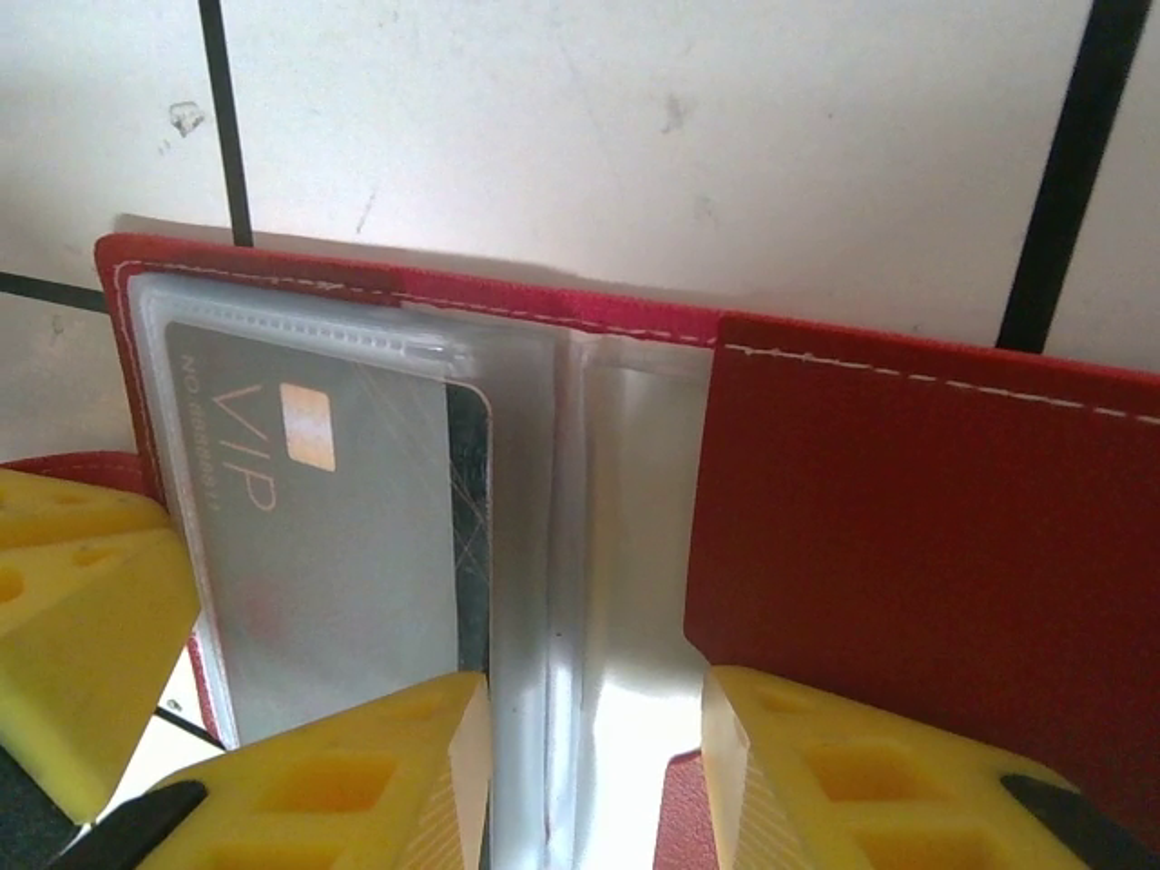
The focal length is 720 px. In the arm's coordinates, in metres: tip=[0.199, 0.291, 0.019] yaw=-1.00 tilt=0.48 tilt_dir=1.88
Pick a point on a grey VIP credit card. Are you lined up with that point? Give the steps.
Grey VIP credit card: at (339, 472)
Spot straight below the gripper: (611, 684)
Offset right in the image ≈ -0.035 m
Offset up in the image ≈ 0.029 m
Image right, in the arm's axes = (cos(yaw), sin(yaw)) = (cos(-1.00), sin(-1.00)) = (0.540, -0.841)
Image up, in the arm's axes = (-sin(yaw), cos(yaw)) = (0.841, 0.540)
Move = offset right · image right + offset up · image up = -0.035 · (0.540, -0.841) + 0.029 · (0.841, 0.540) = (0.005, 0.045) m
Goal = tip + move = (0.199, 0.291) + (0.005, 0.045) = (0.204, 0.336) m
Distance to move = √(0.005² + 0.045²) = 0.045 m
Lined up (within 0.02 m)? 0.045 ≥ 0.02, so no
